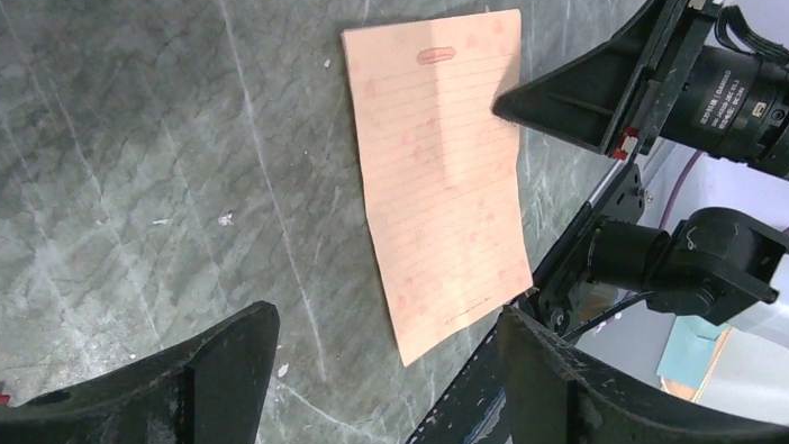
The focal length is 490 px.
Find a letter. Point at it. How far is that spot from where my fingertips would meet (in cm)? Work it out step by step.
Where the fingertips would meet: pixel (385, 313), depth ~ 14.9 cm
Letter: pixel (441, 164), depth ~ 32.7 cm
Forward = object depth - fingertip depth = 32.7 - 14.9 = 17.8 cm
Right of the fingertips ~ 3.0 cm
Down from the fingertips ~ -7.9 cm
Distance = sqrt(forward**2 + right**2 + down**2) = sqrt(17.8**2 + 3.0**2 + (-7.9)**2) = 19.7 cm
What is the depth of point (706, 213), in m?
0.399
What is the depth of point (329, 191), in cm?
27.6
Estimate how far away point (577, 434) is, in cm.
8.1
